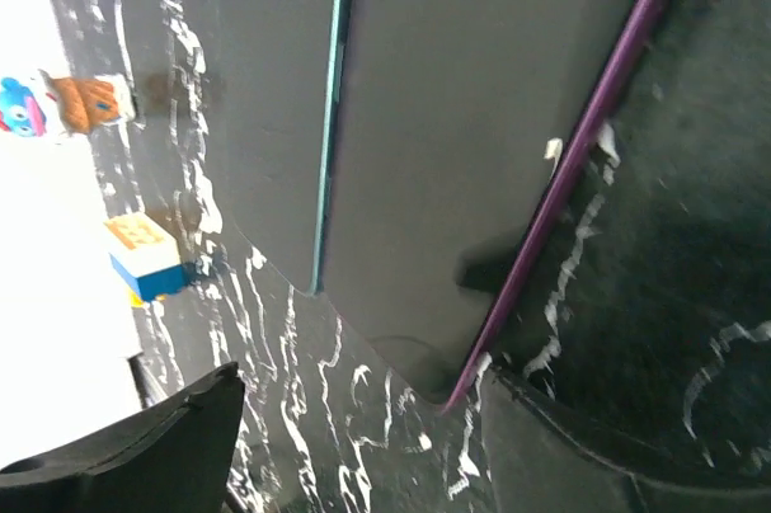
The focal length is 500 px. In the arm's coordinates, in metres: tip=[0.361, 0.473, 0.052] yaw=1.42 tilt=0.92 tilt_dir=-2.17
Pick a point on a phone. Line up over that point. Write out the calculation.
Phone: at (459, 89)
Where the gripper would land: (429, 341)
Gap right in the image ≈ 0.005 m
Gap up in the image ≈ 0.078 m
Image right, in the arm's axes = (cos(yaw), sin(yaw)) = (cos(1.42), sin(1.42)) = (0.150, 0.989)
Image up, in the arm's axes = (-sin(yaw), cos(yaw)) = (-0.989, 0.150)
Move = gap right × image right + gap up × image up = 0.005 × (0.150, 0.989) + 0.078 × (-0.989, 0.150) = (-0.076, 0.017) m
Goal = tip + move = (0.361, 0.473) + (-0.076, 0.017) = (0.285, 0.490) m
Length of the move = √((-0.076)² + 0.017²) = 0.078 m
Lined up to begin with (within 0.02 m)? 0.078 ≥ 0.02, so no
